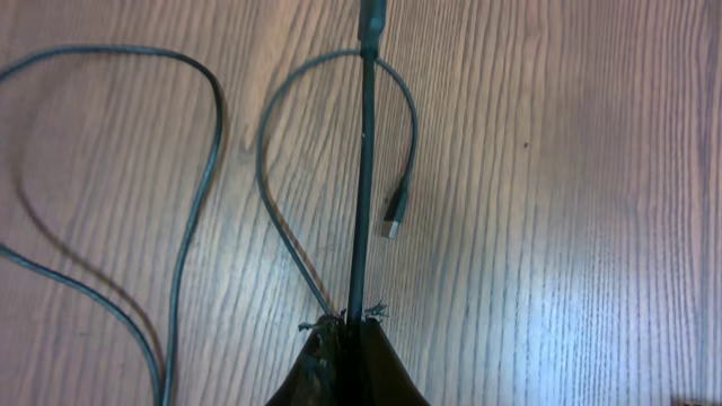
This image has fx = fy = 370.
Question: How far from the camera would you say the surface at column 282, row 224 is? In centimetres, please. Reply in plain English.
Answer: Close to 28.4 centimeters.

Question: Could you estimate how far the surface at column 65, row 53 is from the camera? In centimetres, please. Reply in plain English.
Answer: I'd say 29.8 centimeters.

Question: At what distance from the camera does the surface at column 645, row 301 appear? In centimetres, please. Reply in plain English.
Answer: I'd say 28.4 centimeters.

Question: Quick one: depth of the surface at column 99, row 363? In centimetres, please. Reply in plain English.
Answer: About 26.7 centimeters.

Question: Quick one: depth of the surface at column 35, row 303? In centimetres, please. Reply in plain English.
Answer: Roughly 27.2 centimeters from the viewpoint.

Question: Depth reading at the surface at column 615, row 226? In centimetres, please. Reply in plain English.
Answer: Maybe 29.1 centimeters.

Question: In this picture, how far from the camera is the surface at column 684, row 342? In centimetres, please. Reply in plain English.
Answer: Somewhere near 28.1 centimeters.

